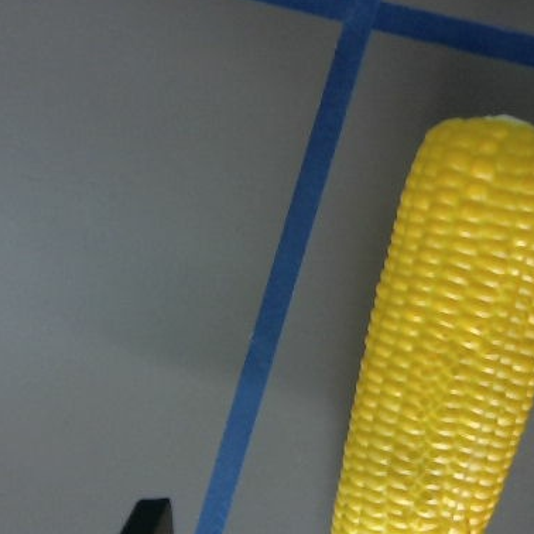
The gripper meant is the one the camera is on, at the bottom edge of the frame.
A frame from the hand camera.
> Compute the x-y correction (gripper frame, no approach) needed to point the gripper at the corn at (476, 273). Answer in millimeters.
It's 30mm right and 57mm up in the gripper's frame.
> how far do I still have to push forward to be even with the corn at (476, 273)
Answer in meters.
Approximately 0.016m.
